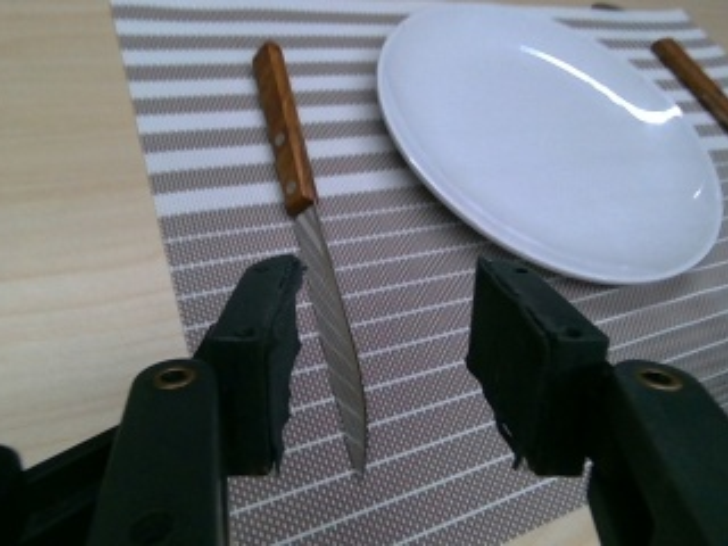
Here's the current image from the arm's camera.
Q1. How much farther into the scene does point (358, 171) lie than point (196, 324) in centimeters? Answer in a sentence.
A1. My estimate is 5.9 centimetres.

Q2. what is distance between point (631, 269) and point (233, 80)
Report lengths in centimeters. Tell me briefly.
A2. About 21.1 centimetres, straight-line.

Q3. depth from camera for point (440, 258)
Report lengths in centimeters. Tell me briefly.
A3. 22.3 centimetres, roughly.

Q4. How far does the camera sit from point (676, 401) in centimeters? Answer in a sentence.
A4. The camera is 6.6 centimetres from point (676, 401).

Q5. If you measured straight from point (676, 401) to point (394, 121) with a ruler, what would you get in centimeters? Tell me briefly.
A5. Somewhere around 19.4 centimetres.

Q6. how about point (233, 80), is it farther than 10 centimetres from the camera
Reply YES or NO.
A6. YES

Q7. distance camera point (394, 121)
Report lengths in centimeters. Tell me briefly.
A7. Roughly 23.6 centimetres from the viewpoint.

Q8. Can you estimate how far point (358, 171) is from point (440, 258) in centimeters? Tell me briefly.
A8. ~5.7 centimetres

